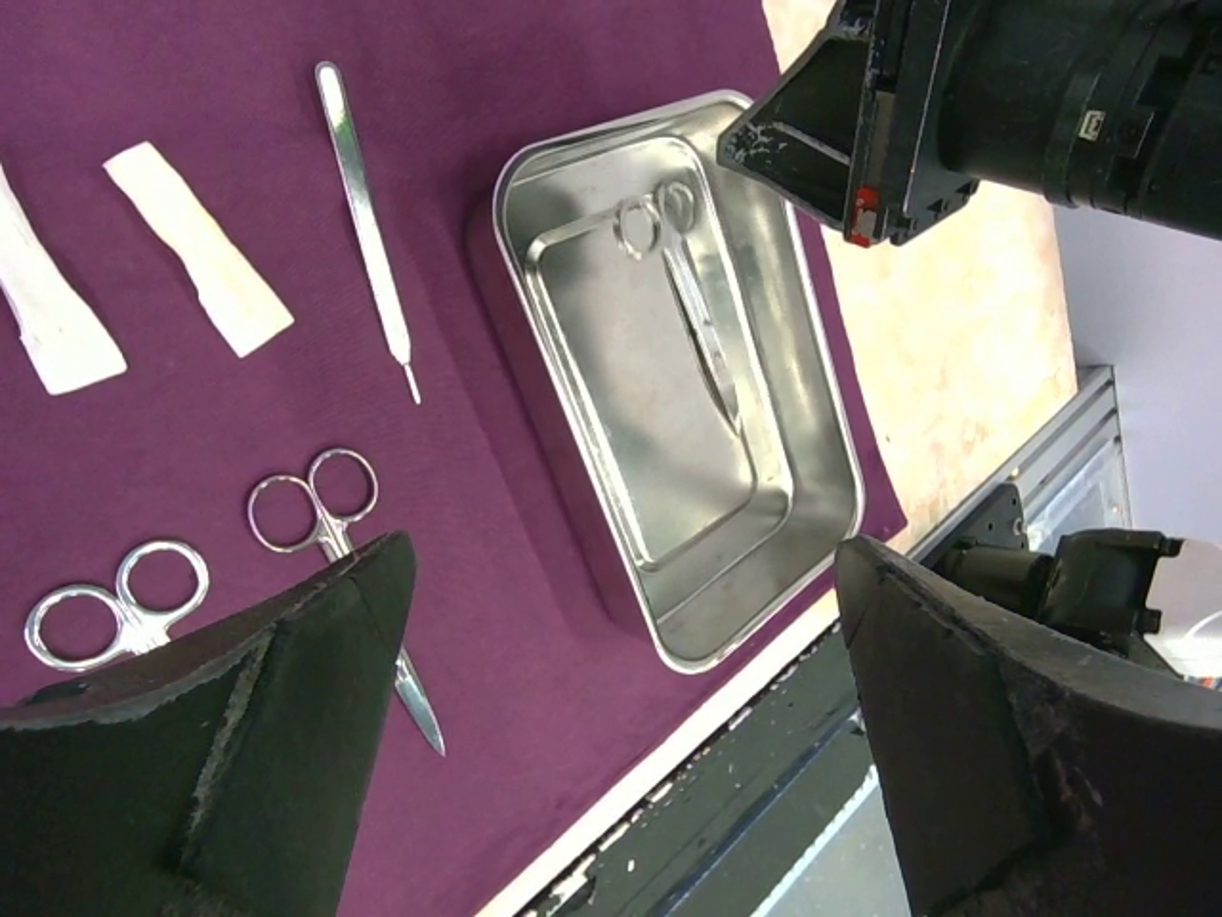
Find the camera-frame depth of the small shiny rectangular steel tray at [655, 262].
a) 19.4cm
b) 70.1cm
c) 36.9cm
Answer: c
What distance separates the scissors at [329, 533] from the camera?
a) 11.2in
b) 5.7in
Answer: a
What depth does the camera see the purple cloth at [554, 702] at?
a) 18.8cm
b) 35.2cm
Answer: b
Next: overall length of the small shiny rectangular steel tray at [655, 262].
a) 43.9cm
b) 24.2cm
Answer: b
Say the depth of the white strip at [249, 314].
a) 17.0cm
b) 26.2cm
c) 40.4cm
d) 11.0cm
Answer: b
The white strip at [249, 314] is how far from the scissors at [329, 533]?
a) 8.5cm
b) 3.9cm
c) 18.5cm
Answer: a
